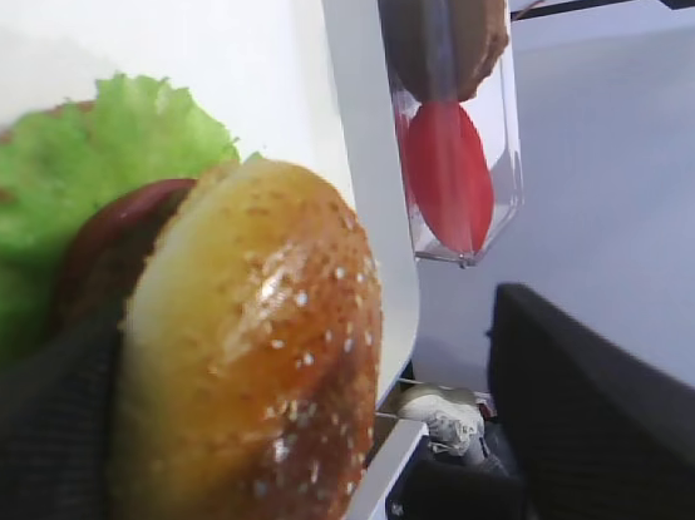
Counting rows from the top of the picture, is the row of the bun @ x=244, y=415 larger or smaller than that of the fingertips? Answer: Larger
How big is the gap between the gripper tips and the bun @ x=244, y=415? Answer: About 2.9 cm
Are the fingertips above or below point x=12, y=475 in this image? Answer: Above
